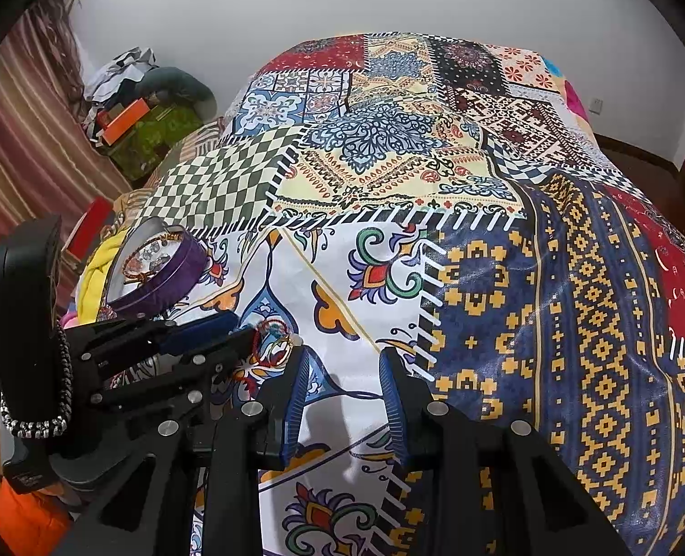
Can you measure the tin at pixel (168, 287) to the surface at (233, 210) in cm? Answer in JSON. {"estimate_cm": 8.3}
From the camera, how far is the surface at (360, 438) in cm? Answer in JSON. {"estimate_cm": 11.9}
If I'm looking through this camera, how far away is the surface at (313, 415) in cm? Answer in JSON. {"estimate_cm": 13.1}
